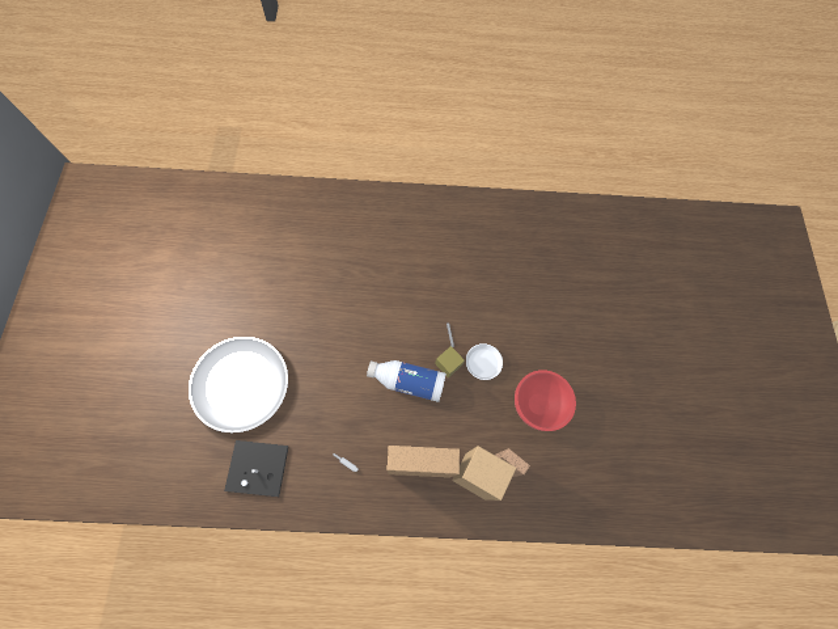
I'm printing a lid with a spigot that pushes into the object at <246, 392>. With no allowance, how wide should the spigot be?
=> 176mm
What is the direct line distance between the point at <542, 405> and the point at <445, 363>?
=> 207mm
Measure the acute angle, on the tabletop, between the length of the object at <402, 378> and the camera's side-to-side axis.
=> 14 degrees
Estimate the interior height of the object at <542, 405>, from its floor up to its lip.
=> 46mm
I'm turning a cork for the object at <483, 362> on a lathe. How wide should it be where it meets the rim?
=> 70mm
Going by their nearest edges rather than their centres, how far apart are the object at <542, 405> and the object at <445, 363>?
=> 109mm
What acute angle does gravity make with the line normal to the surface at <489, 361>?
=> 1 degree
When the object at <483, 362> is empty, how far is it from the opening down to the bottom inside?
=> 11mm
